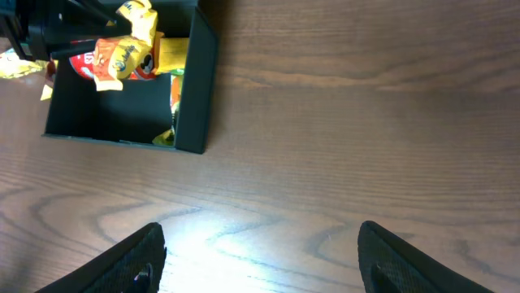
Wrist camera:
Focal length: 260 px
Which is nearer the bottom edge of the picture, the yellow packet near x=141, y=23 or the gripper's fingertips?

the gripper's fingertips

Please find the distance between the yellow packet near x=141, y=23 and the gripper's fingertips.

about 0.288 m

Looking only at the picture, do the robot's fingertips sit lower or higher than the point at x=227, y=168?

lower

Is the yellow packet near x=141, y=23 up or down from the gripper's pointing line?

up

